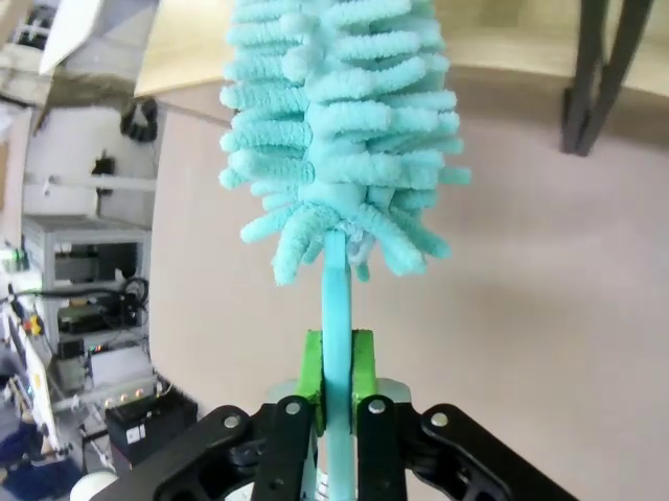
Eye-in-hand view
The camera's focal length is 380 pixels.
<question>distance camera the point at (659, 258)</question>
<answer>243 millimeters</answer>
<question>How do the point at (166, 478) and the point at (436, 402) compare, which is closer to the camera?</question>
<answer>The point at (166, 478)</answer>
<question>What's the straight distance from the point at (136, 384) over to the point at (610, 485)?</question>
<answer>2255 millimeters</answer>
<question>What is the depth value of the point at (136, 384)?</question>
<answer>1921 millimeters</answer>
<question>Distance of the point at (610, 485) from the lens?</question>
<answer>262 millimeters</answer>
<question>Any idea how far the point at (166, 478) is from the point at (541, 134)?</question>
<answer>358 millimeters</answer>
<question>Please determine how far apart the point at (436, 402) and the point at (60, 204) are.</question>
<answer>2876 millimeters</answer>
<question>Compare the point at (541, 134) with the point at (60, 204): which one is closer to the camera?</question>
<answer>The point at (541, 134)</answer>
